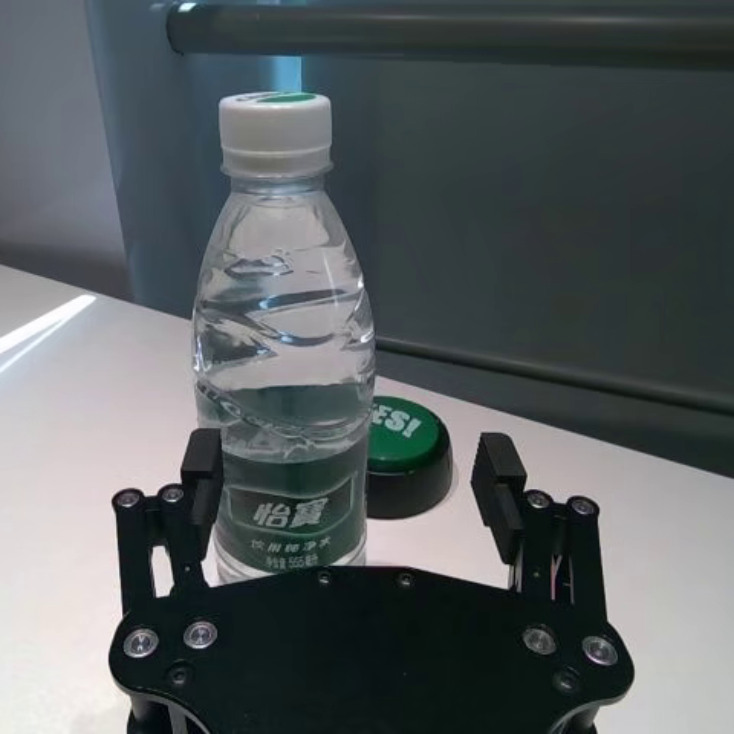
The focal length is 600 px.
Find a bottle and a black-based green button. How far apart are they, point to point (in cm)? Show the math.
Bottle: at (283, 324), depth ≈ 17.1 cm
Black-based green button: at (409, 459), depth ≈ 33.3 cm
Offset across the image ≈ 8.7 cm
Depth offset = 33.3 - 17.1 = 16.2 cm
Distance = √(offset across the image² + depth offset²) = √(8.7² + 16.2²) = 18.4 cm
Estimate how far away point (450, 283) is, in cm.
92.8
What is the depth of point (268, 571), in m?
0.21
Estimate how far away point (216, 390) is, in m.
0.18
